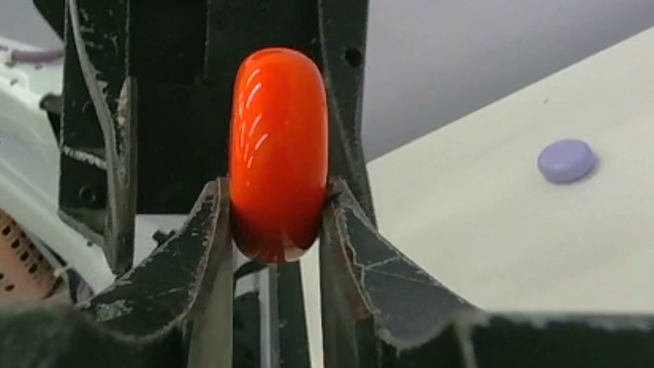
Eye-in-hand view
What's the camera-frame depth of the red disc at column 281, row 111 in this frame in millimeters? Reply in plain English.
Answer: 122 millimetres or so.
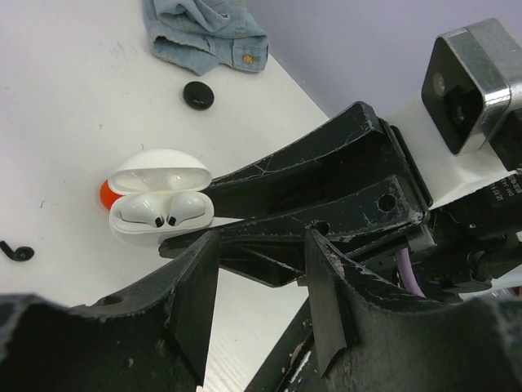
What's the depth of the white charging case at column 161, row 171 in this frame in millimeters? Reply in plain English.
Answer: 145 millimetres or so.
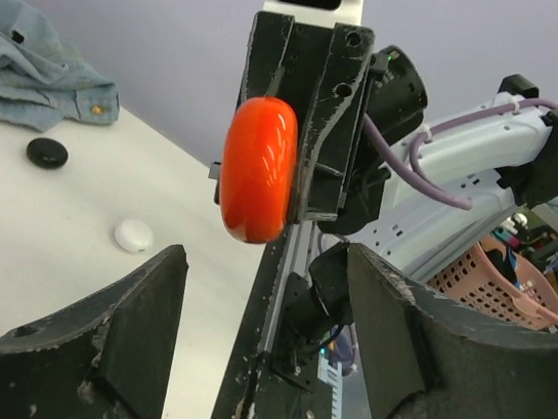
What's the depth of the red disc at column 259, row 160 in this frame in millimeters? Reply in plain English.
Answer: 118 millimetres or so.
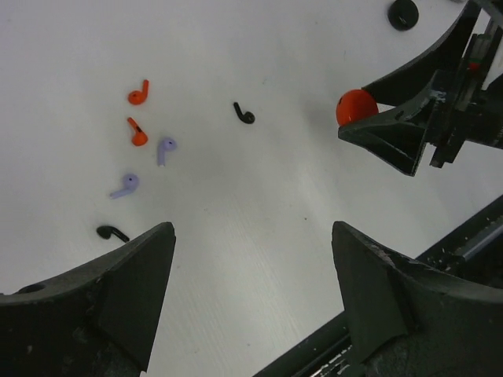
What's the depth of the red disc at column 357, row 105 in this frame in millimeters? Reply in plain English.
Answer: 294 millimetres or so.
